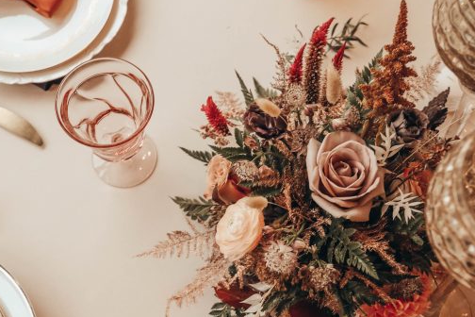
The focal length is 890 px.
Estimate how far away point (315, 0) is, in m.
1.136
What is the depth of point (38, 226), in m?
1.068
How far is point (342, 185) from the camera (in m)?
0.830
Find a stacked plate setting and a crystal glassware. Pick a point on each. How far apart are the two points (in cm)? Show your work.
Stacked plate setting: at (15, 21), depth ≈ 110.8 cm
Crystal glassware: at (110, 118), depth ≈ 107.0 cm
Gap in the image plane ≈ 17.6 cm
Depth gap = 110.8 - 107.0 = 3.8 cm
Distance = √(gap in the image plane² + depth gap²) = √(17.6² + 3.8²) = 18.0 cm
